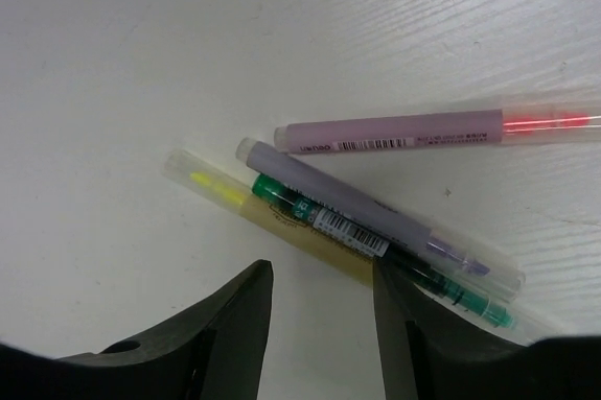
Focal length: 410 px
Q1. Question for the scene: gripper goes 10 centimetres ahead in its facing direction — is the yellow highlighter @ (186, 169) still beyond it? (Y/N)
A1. N.

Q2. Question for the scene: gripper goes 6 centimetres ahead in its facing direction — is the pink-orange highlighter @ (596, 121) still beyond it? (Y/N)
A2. N.

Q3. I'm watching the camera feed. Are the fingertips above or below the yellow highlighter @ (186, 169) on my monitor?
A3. Below.

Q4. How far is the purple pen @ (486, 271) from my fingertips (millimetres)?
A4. 62 millimetres.

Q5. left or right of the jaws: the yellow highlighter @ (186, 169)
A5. Left.

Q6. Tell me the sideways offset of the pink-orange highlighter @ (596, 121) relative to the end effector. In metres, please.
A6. 0.090 metres to the right.

